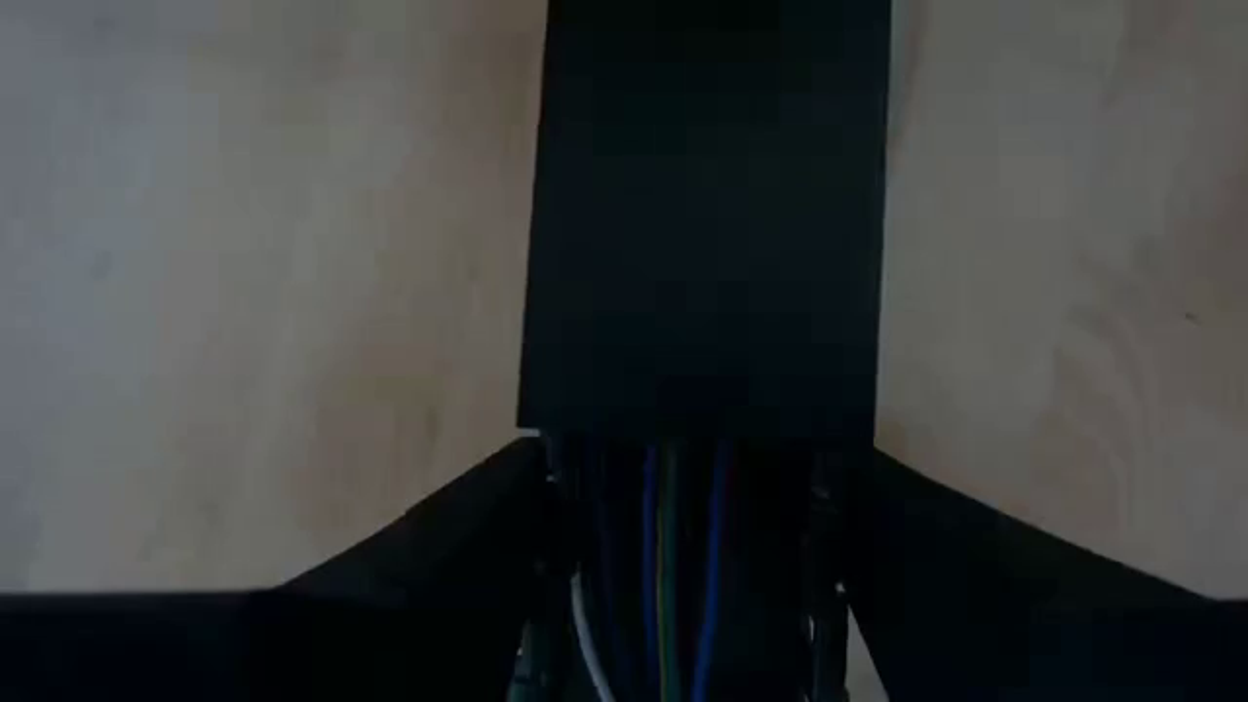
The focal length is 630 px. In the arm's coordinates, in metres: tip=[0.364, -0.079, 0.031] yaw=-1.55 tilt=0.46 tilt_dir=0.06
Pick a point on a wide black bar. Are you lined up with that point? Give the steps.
Wide black bar: at (704, 311)
Going straight down, the gripper lands at: (687, 467)
Offset right in the image ≈ 0.001 m
Offset up in the image ≈ 0.024 m
Image right, in the arm's axes = (cos(yaw), sin(yaw)) = (cos(-1.55), sin(-1.55)) = (0.021, -1.000)
Image up, in the arm's axes = (-sin(yaw), cos(yaw)) = (1.000, 0.021)
Move = offset right × image right + offset up × image up = 0.001 × (0.021, -1.000) + 0.024 × (1.000, 0.021) = (0.024, 0.000) m
Target = tip + move = (0.364, -0.079) + (0.024, 0.000) = (0.388, -0.079) m
Distance to move = √(0.024² + 0.000²) = 0.024 m
Lined up (within 0.02 m)? 0.024 ≥ 0.02, so no
